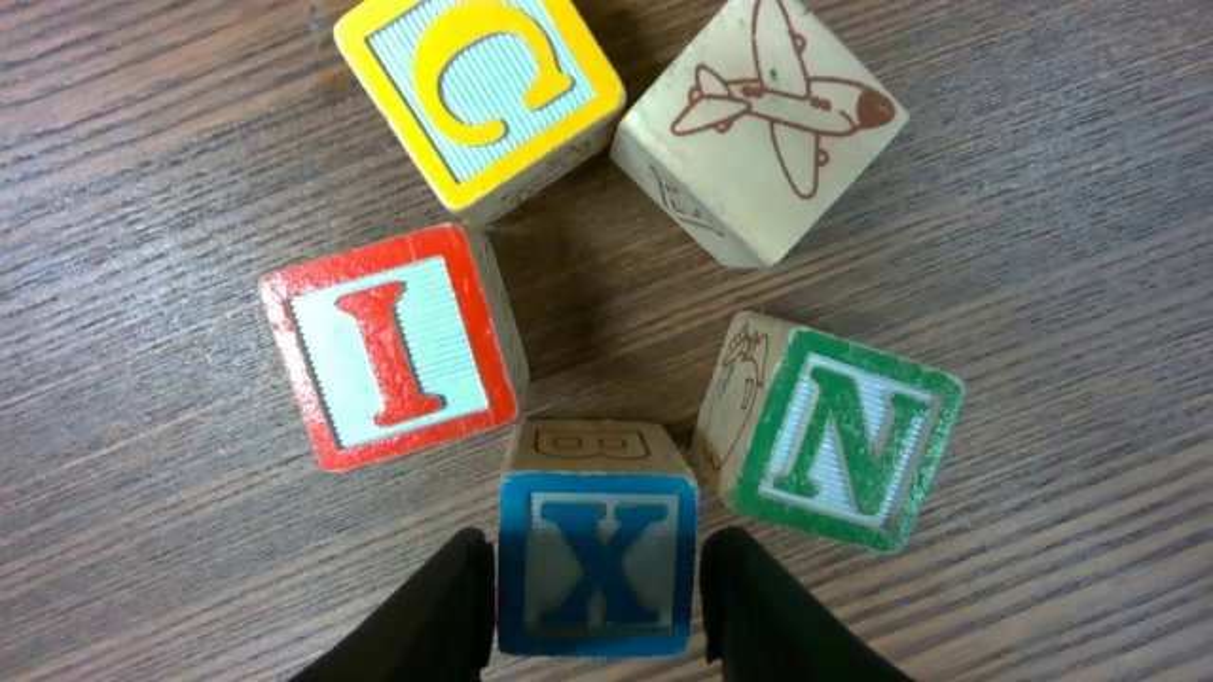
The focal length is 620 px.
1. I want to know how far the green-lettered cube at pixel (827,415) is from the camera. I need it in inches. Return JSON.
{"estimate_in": 3.6}
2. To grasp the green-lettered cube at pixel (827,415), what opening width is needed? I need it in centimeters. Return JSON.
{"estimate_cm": 4.0}
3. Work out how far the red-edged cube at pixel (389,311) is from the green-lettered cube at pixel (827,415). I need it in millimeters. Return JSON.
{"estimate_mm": 65}
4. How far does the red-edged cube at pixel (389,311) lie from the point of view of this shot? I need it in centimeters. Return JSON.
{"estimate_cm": 8.5}
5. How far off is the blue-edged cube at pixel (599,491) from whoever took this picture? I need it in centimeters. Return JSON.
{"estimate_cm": 8.9}
